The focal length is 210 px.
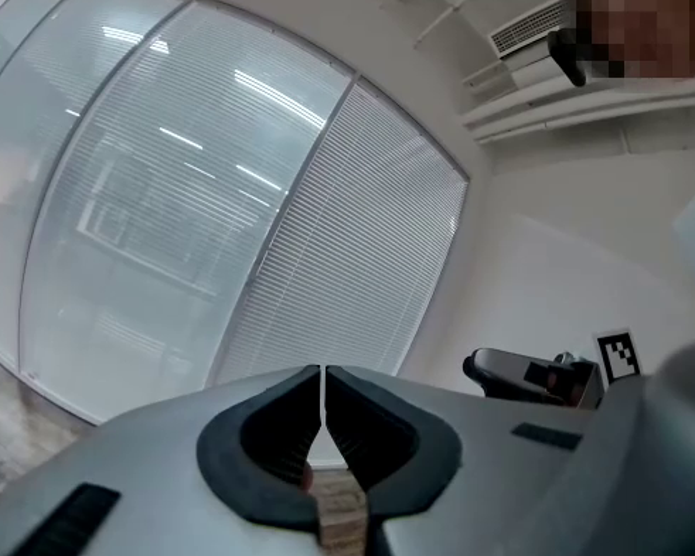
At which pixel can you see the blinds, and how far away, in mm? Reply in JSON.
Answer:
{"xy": [348, 242], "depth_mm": 1095}

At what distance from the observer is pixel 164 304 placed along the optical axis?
0.727 meters

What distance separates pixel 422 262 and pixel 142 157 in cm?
159.8

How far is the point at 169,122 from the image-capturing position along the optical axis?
23.30 inches

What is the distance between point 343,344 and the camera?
118.3 cm

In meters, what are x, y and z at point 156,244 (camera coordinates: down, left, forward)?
(-0.131, 0.786, 0.674)

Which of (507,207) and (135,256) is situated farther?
(507,207)

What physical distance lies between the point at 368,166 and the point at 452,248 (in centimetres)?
82.5

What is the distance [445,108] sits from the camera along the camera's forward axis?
126.5 centimetres

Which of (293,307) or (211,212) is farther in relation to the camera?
(293,307)

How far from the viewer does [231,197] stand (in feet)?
2.612

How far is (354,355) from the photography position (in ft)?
4.045

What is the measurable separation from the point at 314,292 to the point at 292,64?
1218 mm

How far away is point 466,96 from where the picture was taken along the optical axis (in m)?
1.369

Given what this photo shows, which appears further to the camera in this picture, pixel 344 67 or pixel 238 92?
pixel 344 67

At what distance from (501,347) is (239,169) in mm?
1774

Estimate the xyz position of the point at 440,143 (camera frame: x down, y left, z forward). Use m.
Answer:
(-0.911, -0.667, 1.273)

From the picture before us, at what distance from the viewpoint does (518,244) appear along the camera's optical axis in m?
1.324
